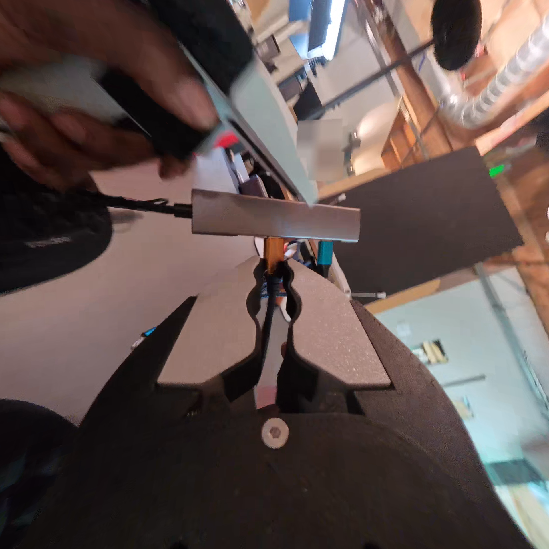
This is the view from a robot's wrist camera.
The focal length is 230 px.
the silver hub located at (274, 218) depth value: 12.6 cm
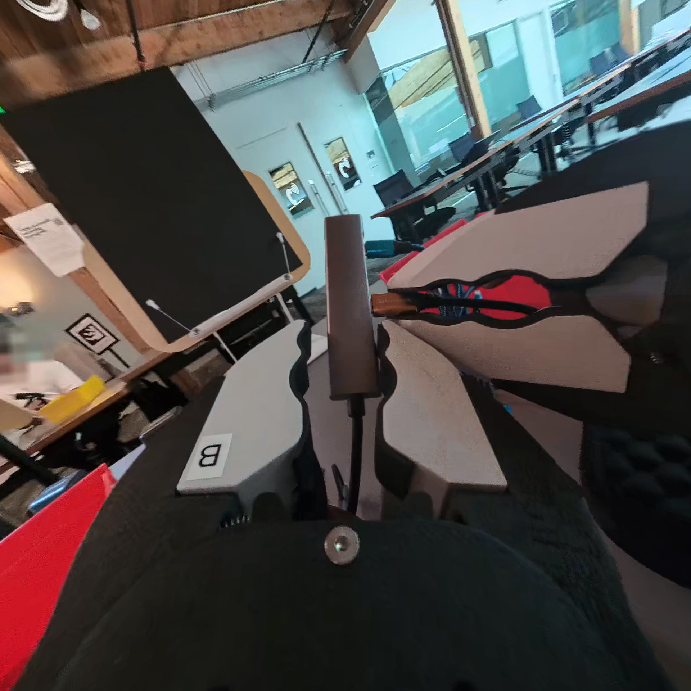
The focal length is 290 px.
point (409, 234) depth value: 274.4 cm
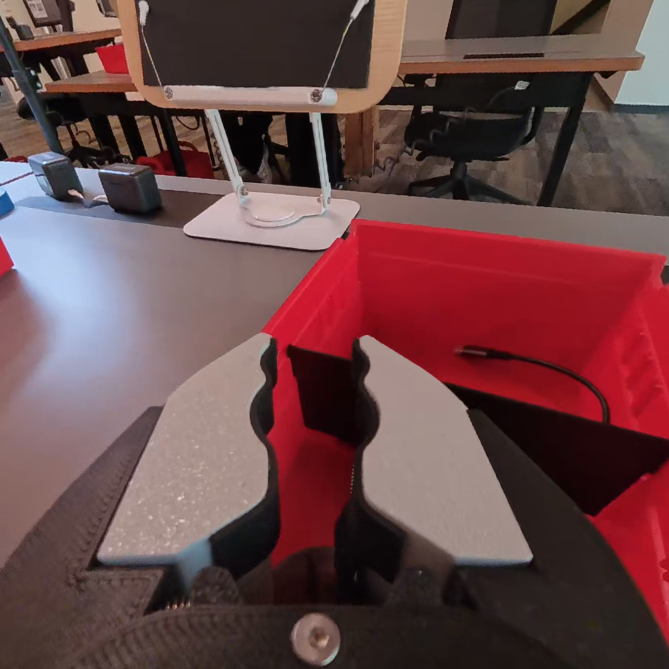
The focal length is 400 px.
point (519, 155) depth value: 302.8 cm
